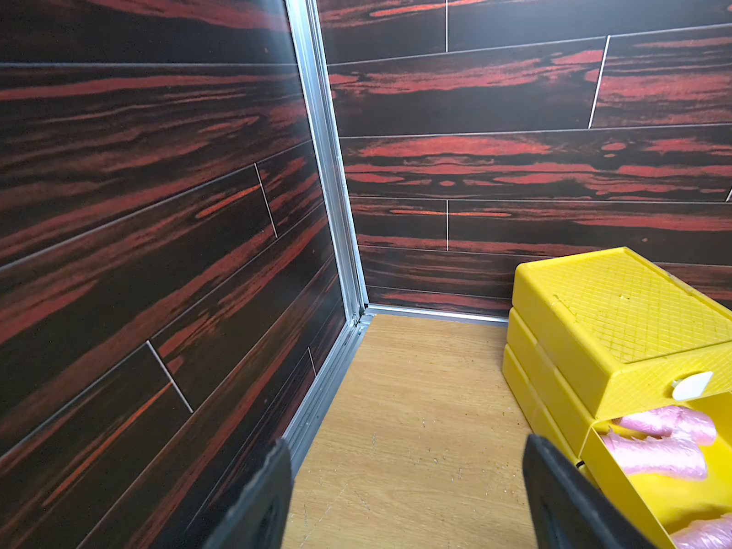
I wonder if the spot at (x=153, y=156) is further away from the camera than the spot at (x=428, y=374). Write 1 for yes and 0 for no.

0

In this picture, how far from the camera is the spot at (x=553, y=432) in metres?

0.381 meters.

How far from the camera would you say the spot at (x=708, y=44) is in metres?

0.351 meters.

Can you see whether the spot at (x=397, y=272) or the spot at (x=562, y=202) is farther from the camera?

The spot at (x=397, y=272).

